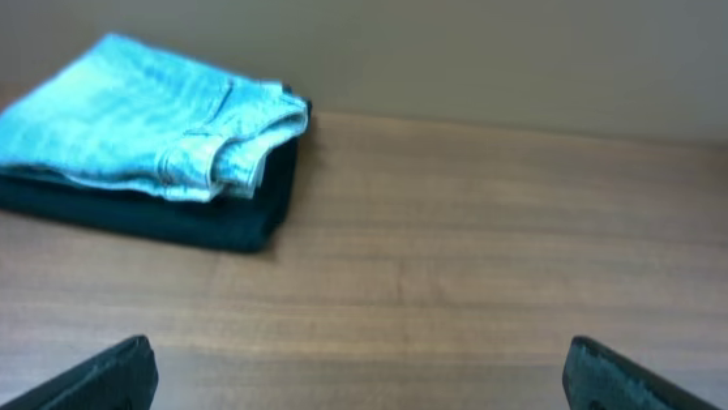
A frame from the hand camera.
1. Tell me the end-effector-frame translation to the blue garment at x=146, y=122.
left by 217 mm, down by 36 mm and forward by 344 mm
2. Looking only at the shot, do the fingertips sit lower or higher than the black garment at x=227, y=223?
lower
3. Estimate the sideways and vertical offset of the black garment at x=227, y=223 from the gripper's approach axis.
left by 121 mm and down by 107 mm
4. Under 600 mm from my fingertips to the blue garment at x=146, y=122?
yes
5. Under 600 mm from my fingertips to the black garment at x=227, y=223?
yes
